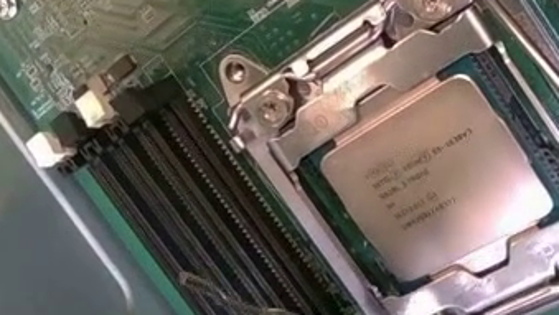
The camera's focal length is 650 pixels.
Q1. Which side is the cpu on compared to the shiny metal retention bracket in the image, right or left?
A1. right

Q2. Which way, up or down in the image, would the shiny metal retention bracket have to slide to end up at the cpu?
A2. down

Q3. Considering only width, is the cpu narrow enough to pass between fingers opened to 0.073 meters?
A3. yes

